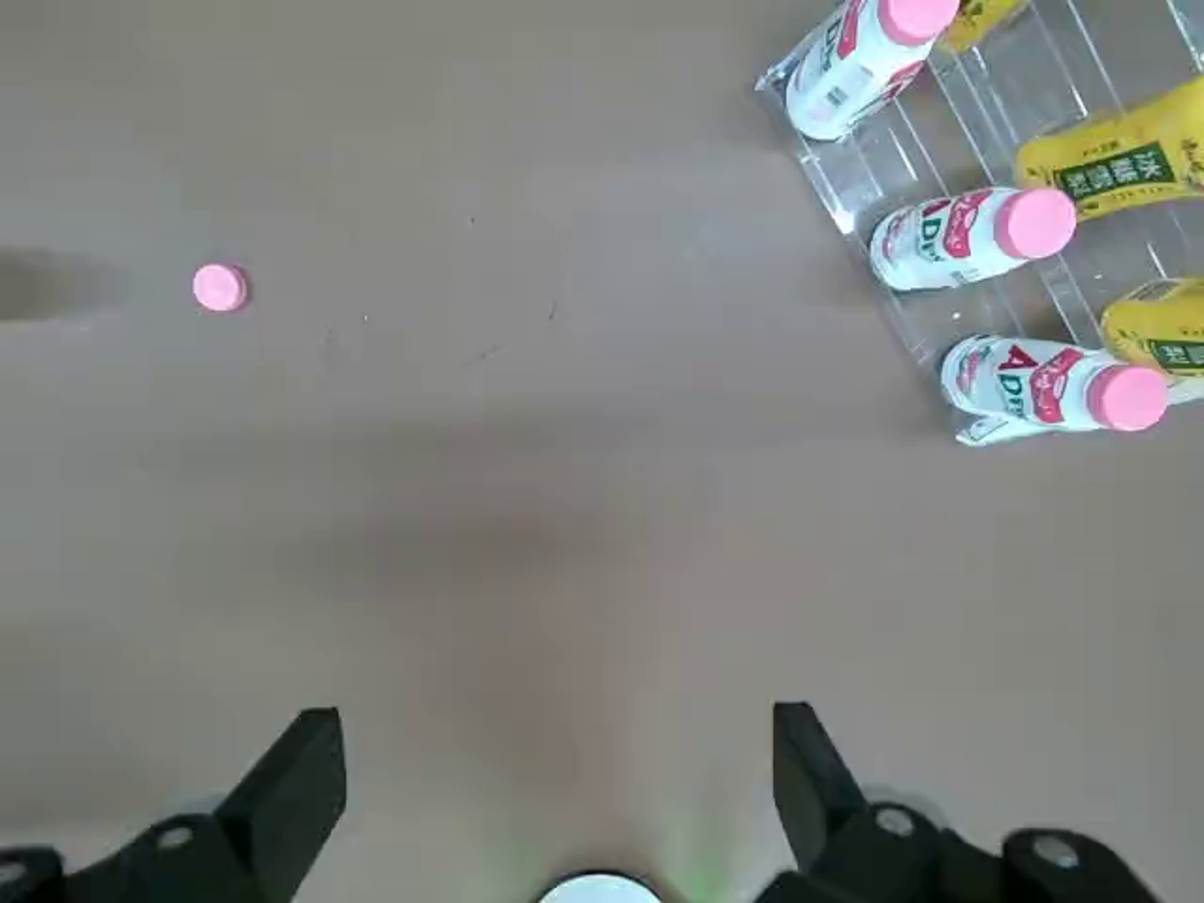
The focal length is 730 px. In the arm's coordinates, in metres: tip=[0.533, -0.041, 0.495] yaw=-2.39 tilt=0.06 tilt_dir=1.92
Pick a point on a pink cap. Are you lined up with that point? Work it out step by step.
Pink cap: at (1035, 221)
Where the gripper would land: (610, 420)
Offset right in the image ≈ 0.248 m
Offset up in the image ≈ 0.139 m
Image right, in the arm's axes = (cos(yaw), sin(yaw)) = (cos(-2.39), sin(-2.39)) = (-0.731, -0.683)
Image up, in the arm's axes = (-sin(yaw), cos(yaw)) = (0.683, -0.731)
Move = offset right × image right + offset up × image up = 0.248 × (-0.731, -0.683) + 0.139 × (0.683, -0.731) = (-0.086, -0.271) m
New position = tip + move = (0.533, -0.041) + (-0.086, -0.271) = (0.447, -0.312) m
Length of the move = √((-0.086)² + (-0.271)²) = 0.284 m
Lined up (within 0.02 m)? 0.284 ≥ 0.02, so no
